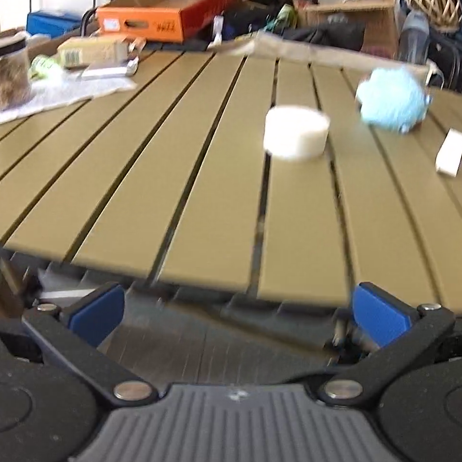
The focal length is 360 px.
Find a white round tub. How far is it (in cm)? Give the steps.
Position in the image: (295, 131)
Endpoints: (264, 130), (327, 137)
Size in pixels = sqrt((327 - 264)^2 + (137 - 130)^2) = 63 px
Real size ≈ 6.0 cm
Depth = focal length * real size / size in pixels = 360 * 6.0 / 63 = 34.3 cm
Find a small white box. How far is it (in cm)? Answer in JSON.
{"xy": [450, 151], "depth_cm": 33.0}
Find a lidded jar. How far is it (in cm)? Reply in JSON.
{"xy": [0, 77], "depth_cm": 39.1}
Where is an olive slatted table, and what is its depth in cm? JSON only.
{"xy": [155, 174], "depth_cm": 29.8}
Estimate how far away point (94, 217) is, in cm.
25.0
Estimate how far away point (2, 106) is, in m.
0.403
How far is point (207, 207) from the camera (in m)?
0.265
